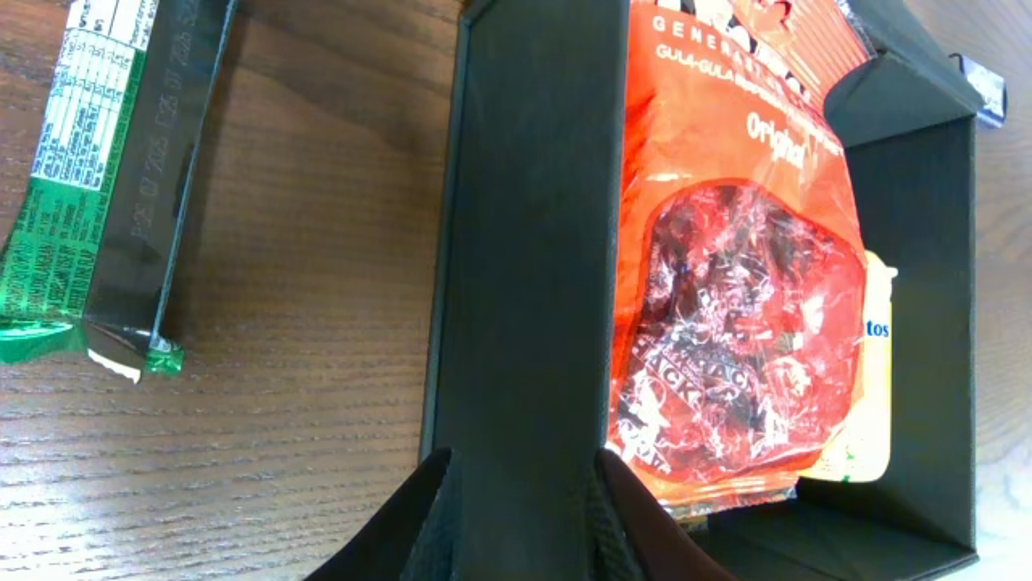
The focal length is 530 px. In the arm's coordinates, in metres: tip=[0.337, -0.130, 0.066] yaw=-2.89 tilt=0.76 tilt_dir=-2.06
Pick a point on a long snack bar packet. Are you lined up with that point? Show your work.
Long snack bar packet: pixel (87, 259)
Where the gripper would land, going straight down: (377, 417)
Gap right in the image ~ -0.070 m
Gap up in the image ~ 0.040 m
Image right, in the arm's axes = (cos(yaw), sin(yaw)) = (cos(-2.89), sin(-2.89)) = (-0.969, -0.249)
Image up, in the arm's axes = (-sin(yaw), cos(yaw)) = (0.249, -0.969)
Move = gap right * image right + gap up * image up = -0.070 * (-0.969, -0.249) + 0.040 * (0.249, -0.969) = (0.078, -0.021) m
Goal = tip + move = (0.337, -0.130) + (0.078, -0.021) = (0.415, -0.151) m
Length of the move = sqrt(0.078**2 + (-0.021)**2) = 0.081 m
Lined up (within 0.02 m)? 0.081 >= 0.02, so no
